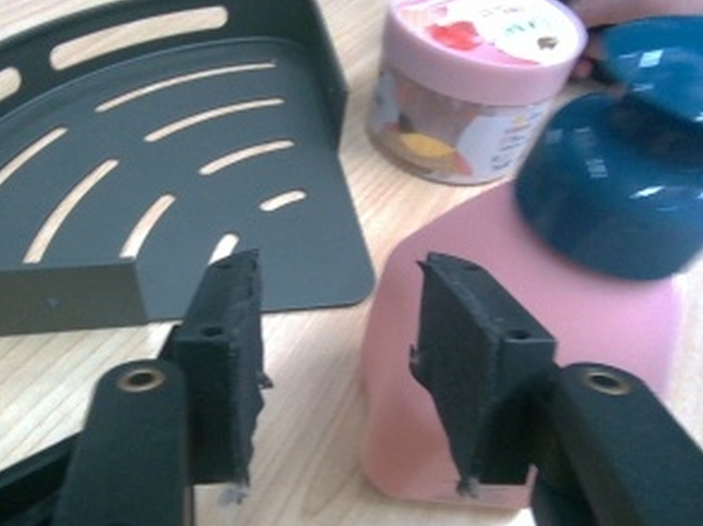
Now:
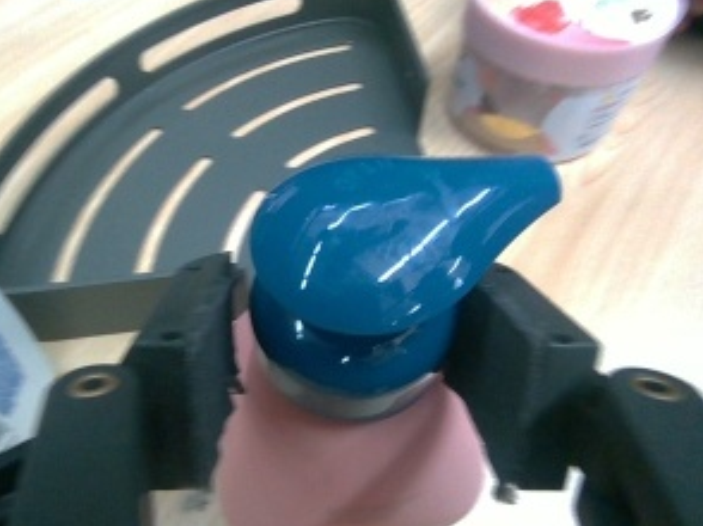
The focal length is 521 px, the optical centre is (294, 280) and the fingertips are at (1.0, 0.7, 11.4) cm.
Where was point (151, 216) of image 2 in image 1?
[46, 213]
